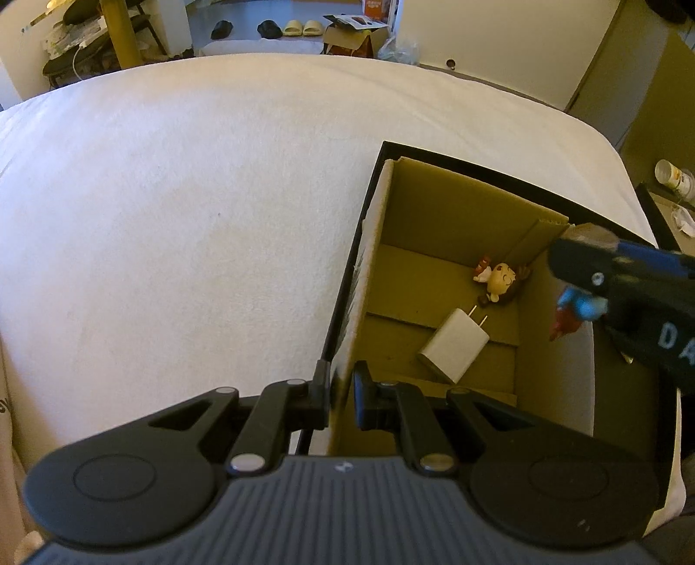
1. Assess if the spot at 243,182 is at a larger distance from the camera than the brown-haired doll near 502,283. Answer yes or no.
yes
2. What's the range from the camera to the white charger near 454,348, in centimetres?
22.4 cm
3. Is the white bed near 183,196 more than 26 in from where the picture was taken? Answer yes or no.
no
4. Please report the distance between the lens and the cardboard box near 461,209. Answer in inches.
8.6 in
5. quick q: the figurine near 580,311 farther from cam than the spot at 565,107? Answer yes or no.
no
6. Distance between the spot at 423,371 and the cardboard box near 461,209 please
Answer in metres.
0.123 m
